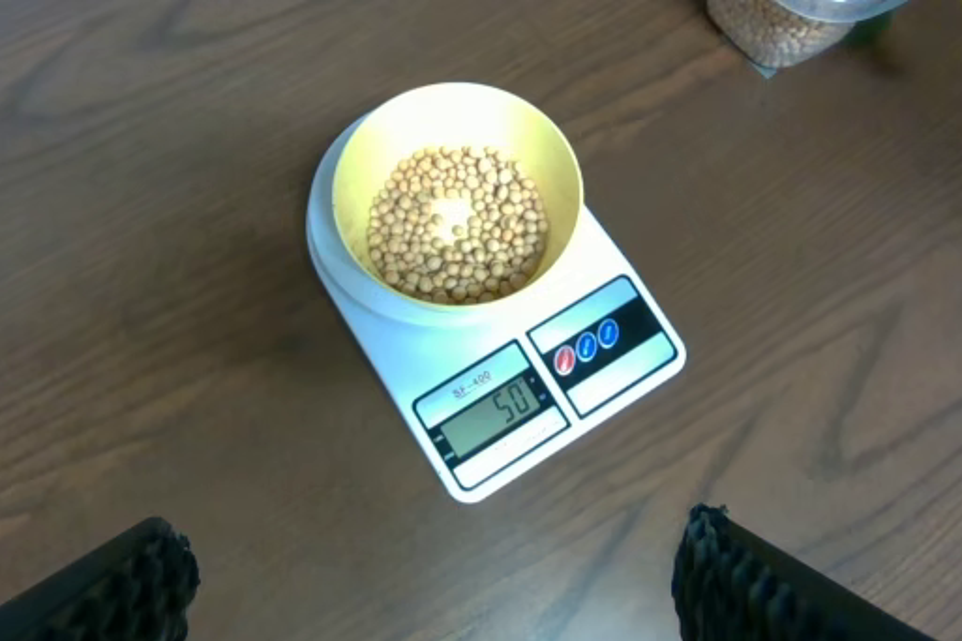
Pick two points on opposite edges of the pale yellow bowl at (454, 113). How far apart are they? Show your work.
Actual size ≈ 11.8 cm
Edges: (373, 110), (541, 278)
Apparent size = sqrt((541 - 373)^2 + (278 - 110)^2) = 238 px
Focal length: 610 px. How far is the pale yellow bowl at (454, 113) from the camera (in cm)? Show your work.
Distance from the camera = focal length * actual size / apparent size = 610 * 11.8 / 238 = 30.2 cm
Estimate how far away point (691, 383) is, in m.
0.344
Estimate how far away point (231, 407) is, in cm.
34.4
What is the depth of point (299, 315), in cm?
35.9
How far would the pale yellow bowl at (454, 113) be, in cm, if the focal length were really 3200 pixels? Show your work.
Distance from the camera = focal length * actual size / apparent size = 3200 * 11.8 / 238 = 158.7 cm
